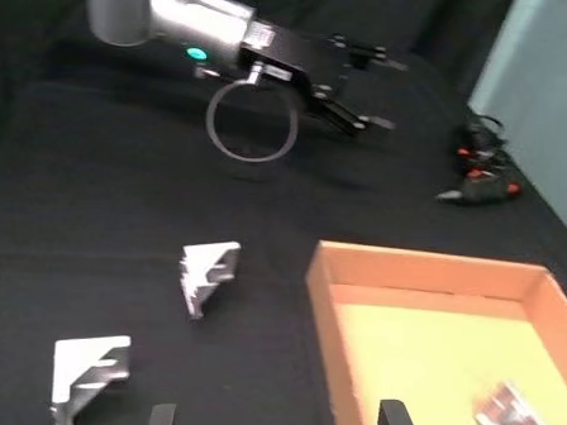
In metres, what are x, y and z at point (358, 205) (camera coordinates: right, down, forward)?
(0.074, -0.006, 0.506)

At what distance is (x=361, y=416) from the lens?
274 mm

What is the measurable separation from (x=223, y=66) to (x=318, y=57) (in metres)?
0.09

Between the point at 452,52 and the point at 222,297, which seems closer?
the point at 222,297

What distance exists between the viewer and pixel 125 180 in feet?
1.44

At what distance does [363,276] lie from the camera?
40.6 centimetres

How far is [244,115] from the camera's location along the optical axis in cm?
58.1

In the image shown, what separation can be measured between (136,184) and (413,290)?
257mm

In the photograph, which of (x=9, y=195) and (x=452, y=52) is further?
(x=452, y=52)

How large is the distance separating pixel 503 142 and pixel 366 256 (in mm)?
305

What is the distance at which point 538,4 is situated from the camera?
109.6 cm

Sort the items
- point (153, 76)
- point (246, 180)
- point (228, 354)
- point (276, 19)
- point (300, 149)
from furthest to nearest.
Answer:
point (276, 19) → point (153, 76) → point (300, 149) → point (246, 180) → point (228, 354)

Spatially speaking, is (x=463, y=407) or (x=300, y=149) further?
(x=300, y=149)

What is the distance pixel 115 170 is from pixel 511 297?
370 mm

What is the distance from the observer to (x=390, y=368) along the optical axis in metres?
0.36

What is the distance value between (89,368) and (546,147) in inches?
39.68

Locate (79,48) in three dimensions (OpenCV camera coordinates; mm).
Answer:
(-252, -202, 606)

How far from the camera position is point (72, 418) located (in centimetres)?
26.6

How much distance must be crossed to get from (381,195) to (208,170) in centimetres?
18.2

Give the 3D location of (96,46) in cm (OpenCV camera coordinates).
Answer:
(-23.6, -21.0, 62.3)

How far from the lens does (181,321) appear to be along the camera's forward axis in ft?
1.11

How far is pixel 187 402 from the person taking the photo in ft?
0.96

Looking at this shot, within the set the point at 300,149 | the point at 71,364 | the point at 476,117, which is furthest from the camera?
the point at 476,117
